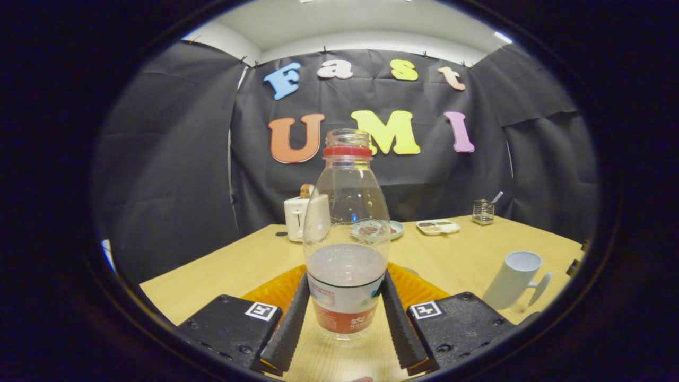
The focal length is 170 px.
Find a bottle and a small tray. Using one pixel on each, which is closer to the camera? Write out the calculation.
Bottle: pixel (347, 229), depth ≈ 9.9 cm
Small tray: pixel (439, 226), depth ≈ 60.4 cm
Depths: 9.9 < 60.4
Answer: bottle
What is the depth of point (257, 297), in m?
0.083
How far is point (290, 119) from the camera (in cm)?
84.8
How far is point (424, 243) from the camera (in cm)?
49.3
